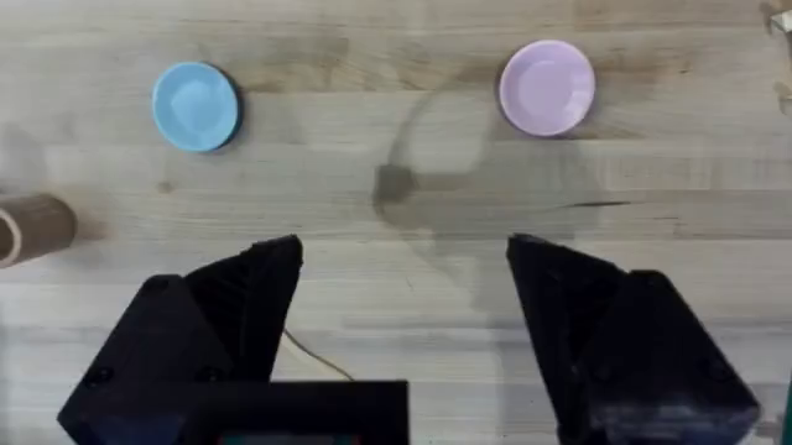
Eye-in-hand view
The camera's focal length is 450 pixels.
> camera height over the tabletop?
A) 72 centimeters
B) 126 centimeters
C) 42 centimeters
C
